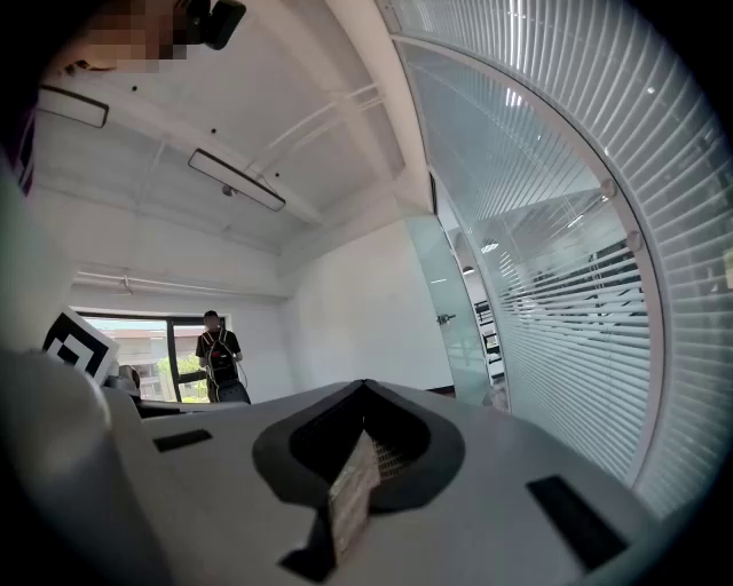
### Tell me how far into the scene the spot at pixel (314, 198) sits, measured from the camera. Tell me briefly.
2.62 meters.

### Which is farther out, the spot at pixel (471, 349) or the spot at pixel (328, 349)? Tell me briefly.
The spot at pixel (328, 349) lies farther out.

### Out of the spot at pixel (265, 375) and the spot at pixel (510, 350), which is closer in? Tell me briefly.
Pretty sure it's the spot at pixel (510, 350).

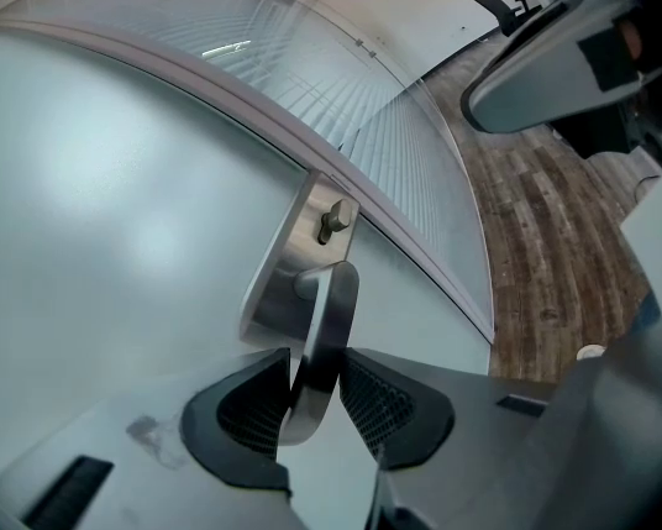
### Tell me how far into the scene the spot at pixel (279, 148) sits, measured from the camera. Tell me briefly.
0.18 meters.

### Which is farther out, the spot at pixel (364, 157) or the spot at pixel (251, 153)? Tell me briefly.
The spot at pixel (364, 157) lies farther out.

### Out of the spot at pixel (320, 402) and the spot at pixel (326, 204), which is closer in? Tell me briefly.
Pretty sure it's the spot at pixel (320, 402).

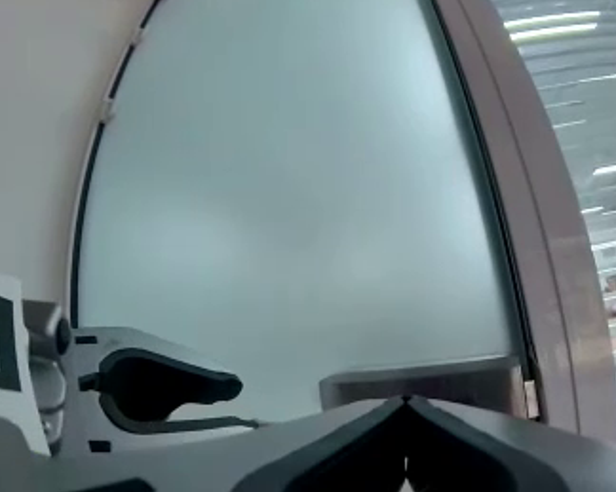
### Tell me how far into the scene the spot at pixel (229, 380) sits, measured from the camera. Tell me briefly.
0.20 meters.

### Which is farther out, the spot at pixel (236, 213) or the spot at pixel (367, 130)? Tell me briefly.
The spot at pixel (236, 213) lies farther out.

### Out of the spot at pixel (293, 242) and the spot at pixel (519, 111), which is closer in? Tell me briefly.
Pretty sure it's the spot at pixel (519, 111).

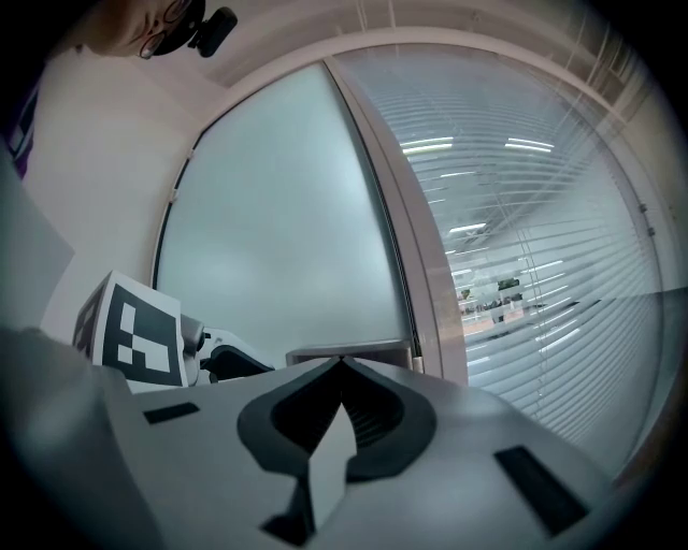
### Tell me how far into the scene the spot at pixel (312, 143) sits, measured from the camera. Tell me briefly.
0.31 meters.

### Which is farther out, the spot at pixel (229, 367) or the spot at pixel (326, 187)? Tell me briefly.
The spot at pixel (326, 187) lies farther out.

